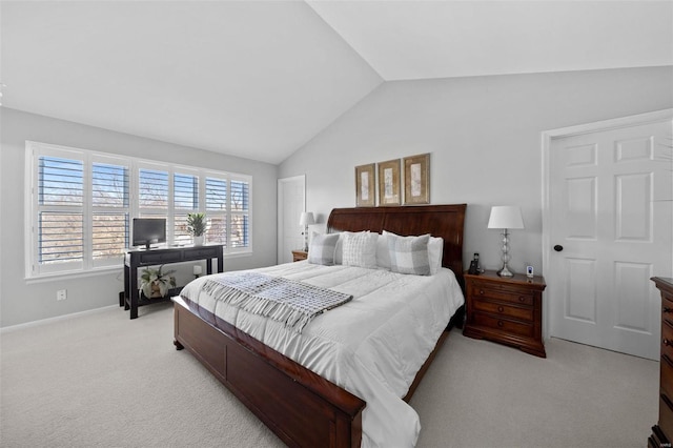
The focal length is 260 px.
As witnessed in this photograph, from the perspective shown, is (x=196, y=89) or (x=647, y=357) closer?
(x=647, y=357)

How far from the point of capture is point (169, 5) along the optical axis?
2219 millimetres

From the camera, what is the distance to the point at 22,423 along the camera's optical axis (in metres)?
1.61

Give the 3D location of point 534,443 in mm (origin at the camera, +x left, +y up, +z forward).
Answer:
(-1104, -1221, 1453)

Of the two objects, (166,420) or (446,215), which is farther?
(446,215)

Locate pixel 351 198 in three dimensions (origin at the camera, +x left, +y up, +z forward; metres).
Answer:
(-0.25, 0.42, 4.29)

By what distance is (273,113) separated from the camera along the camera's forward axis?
3938mm

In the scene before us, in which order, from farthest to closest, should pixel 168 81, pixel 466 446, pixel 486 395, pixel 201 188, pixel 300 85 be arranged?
pixel 201 188 > pixel 300 85 > pixel 168 81 > pixel 486 395 > pixel 466 446

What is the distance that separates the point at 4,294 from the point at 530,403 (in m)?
5.10

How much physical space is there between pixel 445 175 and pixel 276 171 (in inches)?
142

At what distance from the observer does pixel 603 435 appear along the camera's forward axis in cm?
150

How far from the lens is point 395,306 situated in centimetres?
175

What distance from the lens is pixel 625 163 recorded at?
2.36 meters

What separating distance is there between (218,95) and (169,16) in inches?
41.4

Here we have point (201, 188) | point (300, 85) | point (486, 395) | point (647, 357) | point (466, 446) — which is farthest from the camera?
point (201, 188)

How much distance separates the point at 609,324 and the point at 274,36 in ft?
14.3

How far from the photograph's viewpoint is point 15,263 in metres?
2.93

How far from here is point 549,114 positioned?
8.74 ft

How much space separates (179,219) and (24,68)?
90.7 inches

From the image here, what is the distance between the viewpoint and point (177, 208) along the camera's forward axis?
4230 millimetres

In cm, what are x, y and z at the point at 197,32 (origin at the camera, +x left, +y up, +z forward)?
(133, 183, 249)

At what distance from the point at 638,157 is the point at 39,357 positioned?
5.65 m

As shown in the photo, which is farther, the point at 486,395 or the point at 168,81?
the point at 168,81
